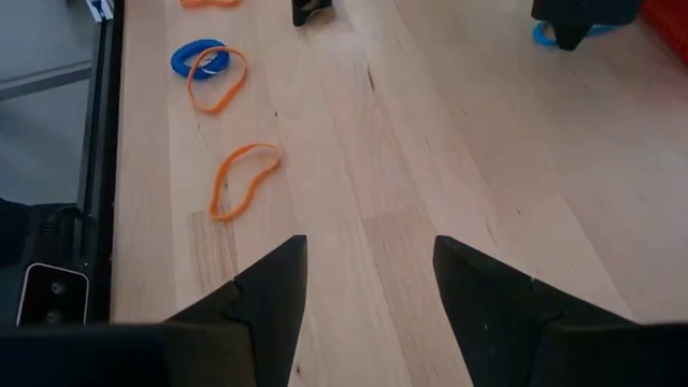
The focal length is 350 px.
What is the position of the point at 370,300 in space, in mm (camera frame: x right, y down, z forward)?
(18, 71, 229)

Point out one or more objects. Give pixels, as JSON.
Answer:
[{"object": "blue band", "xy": [199, 56]}, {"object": "orange band", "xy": [242, 176]}]

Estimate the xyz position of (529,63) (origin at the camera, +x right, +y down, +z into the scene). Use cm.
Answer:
(16.1, -11.1, 29.9)

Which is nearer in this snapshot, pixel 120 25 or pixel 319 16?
pixel 319 16

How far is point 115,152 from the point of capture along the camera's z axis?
309 millimetres

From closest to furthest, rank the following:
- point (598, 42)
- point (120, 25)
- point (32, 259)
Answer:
1. point (32, 259)
2. point (598, 42)
3. point (120, 25)

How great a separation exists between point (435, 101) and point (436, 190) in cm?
8.3

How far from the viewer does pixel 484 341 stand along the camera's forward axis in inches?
3.09

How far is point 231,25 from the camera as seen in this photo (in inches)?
14.13

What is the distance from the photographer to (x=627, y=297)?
0.214 m

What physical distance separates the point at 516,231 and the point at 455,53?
170mm

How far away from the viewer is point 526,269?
0.227m

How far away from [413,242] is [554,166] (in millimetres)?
121

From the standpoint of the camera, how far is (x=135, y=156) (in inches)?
11.80

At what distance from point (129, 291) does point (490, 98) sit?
316 mm

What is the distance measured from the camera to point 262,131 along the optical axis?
0.297 meters

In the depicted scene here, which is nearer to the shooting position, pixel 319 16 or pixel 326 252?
pixel 326 252

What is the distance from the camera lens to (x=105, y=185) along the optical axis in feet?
0.949
